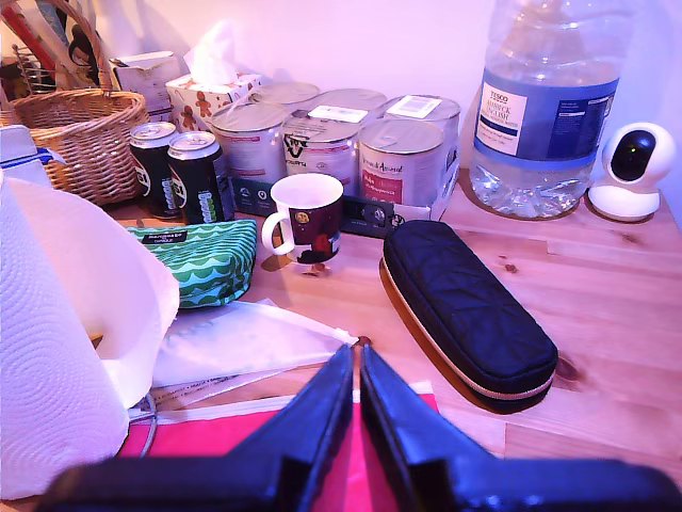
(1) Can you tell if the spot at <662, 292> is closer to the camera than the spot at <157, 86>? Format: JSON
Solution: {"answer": true}
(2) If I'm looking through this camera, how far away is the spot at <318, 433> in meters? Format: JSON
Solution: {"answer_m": 0.085}
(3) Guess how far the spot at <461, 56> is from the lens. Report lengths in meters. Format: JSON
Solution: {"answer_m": 0.660}
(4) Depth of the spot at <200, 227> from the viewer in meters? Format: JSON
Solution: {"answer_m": 0.592}
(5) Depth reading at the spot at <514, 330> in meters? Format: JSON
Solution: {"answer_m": 0.401}
